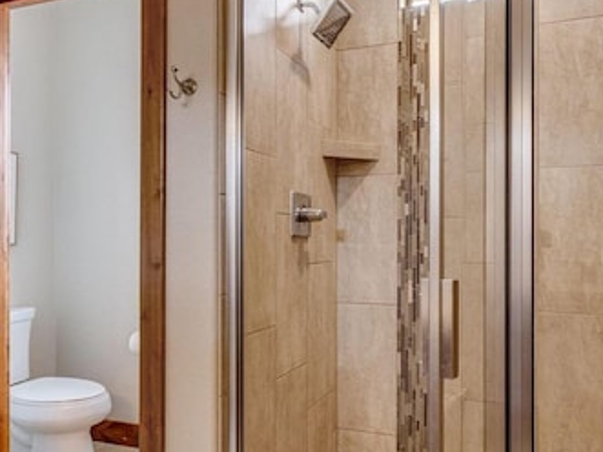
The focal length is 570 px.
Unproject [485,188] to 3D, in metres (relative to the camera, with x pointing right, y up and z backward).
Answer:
(0.44, 0.09, -1.37)

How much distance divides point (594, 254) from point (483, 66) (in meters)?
0.90

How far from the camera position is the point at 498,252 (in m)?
1.49

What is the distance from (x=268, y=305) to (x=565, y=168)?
1084 millimetres

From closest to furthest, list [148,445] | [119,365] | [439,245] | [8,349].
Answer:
[439,245] < [148,445] < [8,349] < [119,365]

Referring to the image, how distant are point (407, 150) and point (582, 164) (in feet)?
2.21

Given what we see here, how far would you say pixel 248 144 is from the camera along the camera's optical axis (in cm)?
166

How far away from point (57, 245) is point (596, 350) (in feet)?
9.16

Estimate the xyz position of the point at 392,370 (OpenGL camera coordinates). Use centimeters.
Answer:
(28, -45, -177)

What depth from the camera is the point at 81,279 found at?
128 inches

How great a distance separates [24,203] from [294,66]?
2.05 meters

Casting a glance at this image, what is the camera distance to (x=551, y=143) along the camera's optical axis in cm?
193

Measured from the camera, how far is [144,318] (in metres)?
1.65

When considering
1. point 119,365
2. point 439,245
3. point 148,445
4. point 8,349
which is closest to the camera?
point 439,245

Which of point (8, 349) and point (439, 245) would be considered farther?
point (8, 349)

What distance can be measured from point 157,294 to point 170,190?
0.30 m

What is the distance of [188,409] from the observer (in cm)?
160

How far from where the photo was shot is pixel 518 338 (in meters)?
1.66

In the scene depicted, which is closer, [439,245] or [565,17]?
[439,245]

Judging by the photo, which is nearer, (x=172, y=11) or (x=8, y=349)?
(x=172, y=11)

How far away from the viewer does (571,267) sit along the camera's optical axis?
6.23 feet

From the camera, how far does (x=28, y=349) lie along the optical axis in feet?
9.80

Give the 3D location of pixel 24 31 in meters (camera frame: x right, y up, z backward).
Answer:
(-1.50, 1.04, -3.18)
